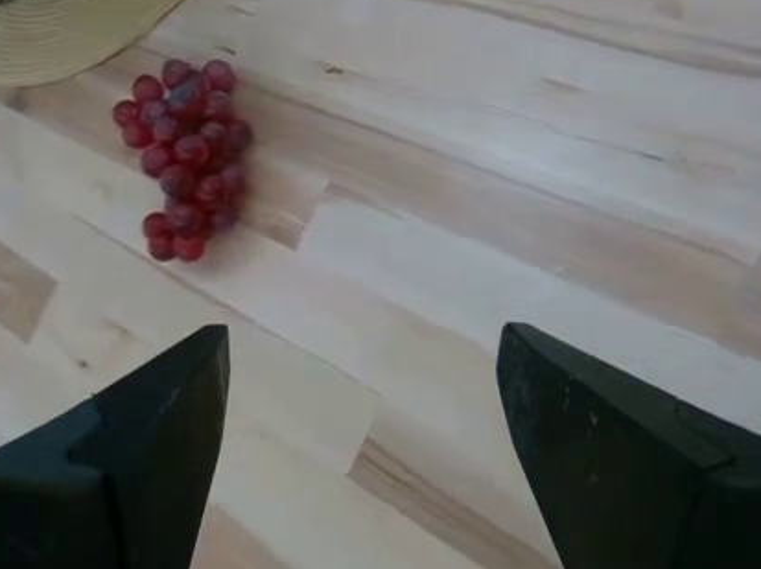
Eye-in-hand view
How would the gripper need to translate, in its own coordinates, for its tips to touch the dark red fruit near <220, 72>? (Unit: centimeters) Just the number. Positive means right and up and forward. [-6.7, 2.9, 27.8]
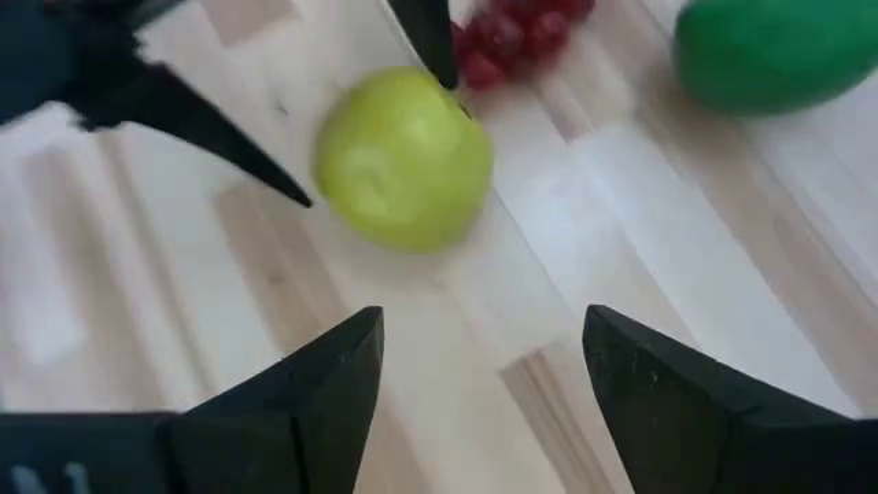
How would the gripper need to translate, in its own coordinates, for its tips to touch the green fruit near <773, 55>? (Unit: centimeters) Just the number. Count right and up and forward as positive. [12.1, 6.7, 9.8]
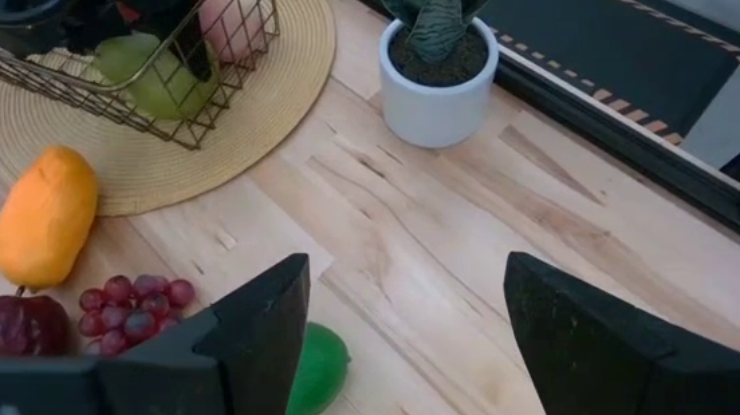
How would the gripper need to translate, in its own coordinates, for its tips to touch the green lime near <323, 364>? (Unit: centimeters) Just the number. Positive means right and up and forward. [-3.7, -13.0, 11.4]
